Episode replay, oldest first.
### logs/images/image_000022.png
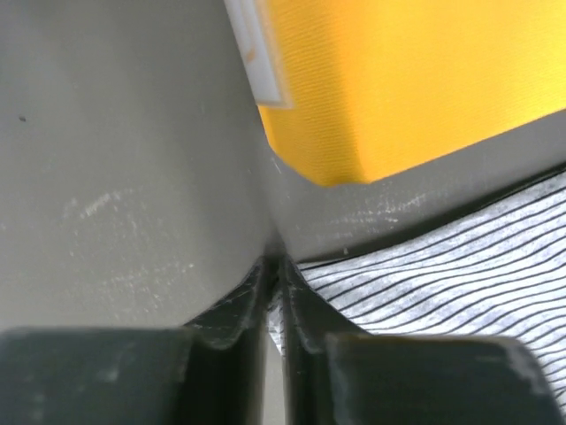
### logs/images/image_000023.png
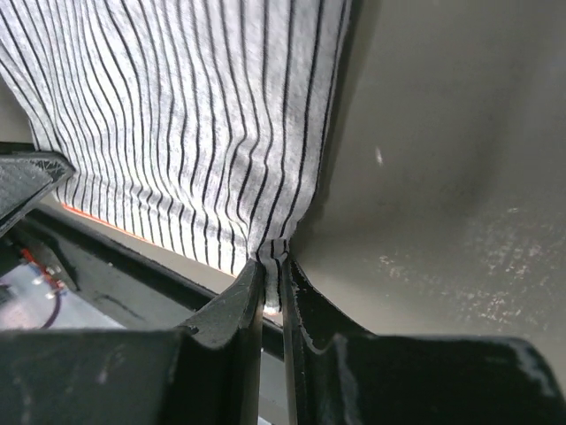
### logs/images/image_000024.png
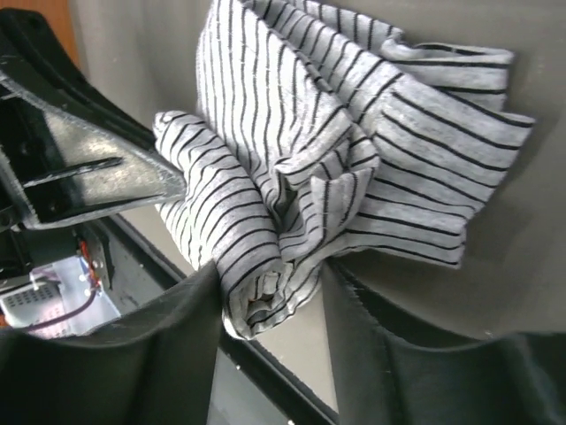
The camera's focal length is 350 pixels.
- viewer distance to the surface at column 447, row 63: 9 centimeters
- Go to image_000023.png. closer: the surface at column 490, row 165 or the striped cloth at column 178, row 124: The surface at column 490, row 165
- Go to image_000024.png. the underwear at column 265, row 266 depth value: 12 centimeters
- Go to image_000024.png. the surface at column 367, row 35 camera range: 11 centimeters
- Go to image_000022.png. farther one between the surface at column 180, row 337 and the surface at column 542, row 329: The surface at column 542, row 329
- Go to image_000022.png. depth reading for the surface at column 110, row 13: 12 centimeters
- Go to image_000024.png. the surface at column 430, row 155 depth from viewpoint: 10 centimeters
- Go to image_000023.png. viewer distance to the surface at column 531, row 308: 11 centimeters
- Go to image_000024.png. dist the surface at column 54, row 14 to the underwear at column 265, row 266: 29 centimeters
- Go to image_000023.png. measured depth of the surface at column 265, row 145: 12 centimeters
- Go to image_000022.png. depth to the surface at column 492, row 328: 16 centimeters
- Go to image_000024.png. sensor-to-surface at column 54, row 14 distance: 28 centimeters
